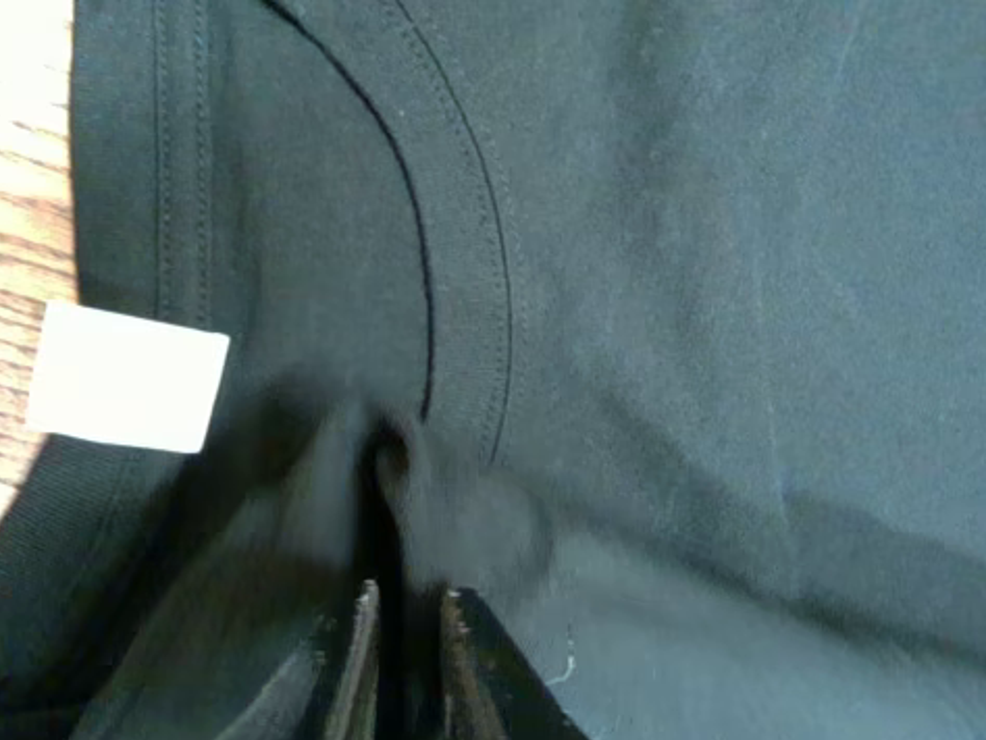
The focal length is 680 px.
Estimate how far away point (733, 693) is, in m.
0.189
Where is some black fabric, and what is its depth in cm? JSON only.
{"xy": [623, 256], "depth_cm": 16.8}
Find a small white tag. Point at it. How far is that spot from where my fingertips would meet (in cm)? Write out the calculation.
Where the fingertips would meet: pixel (407, 614), depth ≈ 9.5 cm
Small white tag: pixel (127, 371), depth ≈ 14.2 cm
Ahead = object depth - fingertip depth = 14.2 - 9.5 = 4.7 cm
Right of the fingertips ≈ -5.9 cm
Down from the fingertips ≈ -3.5 cm
Straight-line distance = sqrt(ahead^2 + right^2 + down^2) = sqrt(4.7^2 + (-5.9)^2 + (-3.5)^2) = 8.3 cm
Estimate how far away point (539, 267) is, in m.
0.163
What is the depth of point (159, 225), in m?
0.144
